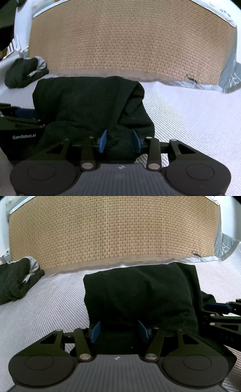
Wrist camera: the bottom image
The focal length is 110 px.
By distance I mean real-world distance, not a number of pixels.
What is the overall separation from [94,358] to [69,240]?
16.69 inches

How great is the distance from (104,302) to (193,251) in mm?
503

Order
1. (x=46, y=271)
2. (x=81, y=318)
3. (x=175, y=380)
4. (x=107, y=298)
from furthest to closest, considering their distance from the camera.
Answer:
(x=46, y=271) > (x=81, y=318) > (x=107, y=298) > (x=175, y=380)

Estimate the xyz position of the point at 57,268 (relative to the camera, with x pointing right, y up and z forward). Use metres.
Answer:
(-0.257, 0.128, 0.400)

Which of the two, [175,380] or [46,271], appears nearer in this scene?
[175,380]

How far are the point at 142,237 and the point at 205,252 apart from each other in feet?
1.081

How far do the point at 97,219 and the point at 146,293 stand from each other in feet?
1.130

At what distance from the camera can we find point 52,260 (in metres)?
0.392

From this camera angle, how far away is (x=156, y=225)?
0.354 m

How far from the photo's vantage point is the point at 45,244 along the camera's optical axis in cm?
36.2

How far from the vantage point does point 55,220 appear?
313 millimetres

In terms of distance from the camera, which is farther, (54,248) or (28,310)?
(54,248)

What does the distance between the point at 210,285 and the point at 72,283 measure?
0.427m

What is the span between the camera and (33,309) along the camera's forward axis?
255mm

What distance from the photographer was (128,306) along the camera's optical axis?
0.442 ft

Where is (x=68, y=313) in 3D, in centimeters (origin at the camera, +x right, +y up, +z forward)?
(-11.7, -3.2, 23.6)

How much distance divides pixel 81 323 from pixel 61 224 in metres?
0.382

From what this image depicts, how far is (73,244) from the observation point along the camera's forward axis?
35.9cm

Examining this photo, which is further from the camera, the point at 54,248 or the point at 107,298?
the point at 54,248

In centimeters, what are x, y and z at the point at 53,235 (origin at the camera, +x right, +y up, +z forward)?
(-26.5, 25.5, 34.3)

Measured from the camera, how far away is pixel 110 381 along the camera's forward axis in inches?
1.72

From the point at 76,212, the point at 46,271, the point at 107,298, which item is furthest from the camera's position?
the point at 46,271

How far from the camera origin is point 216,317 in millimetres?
115
